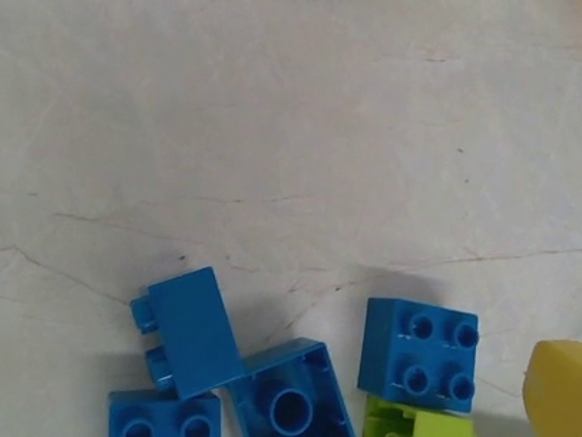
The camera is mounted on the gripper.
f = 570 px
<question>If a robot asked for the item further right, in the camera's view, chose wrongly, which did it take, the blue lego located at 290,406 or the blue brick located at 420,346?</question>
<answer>the blue lego</answer>
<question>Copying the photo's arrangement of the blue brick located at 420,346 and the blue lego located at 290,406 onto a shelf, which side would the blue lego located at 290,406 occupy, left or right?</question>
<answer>left</answer>
